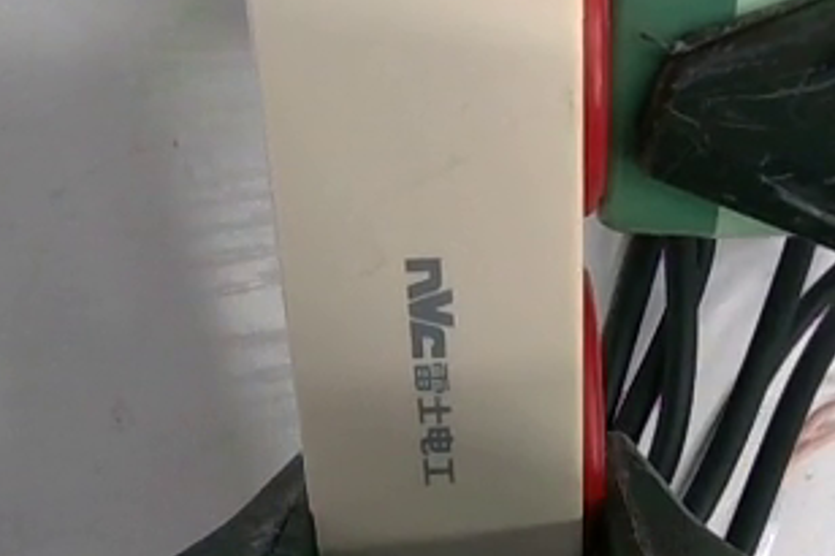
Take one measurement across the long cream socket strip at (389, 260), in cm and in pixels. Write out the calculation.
Real size ≈ 2.7 cm
Edge pixels: (283, 260), (578, 260)
Size in pixels = 578 - 283 = 295 px
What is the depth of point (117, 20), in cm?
15.7
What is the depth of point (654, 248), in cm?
23.9
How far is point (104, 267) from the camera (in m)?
0.161
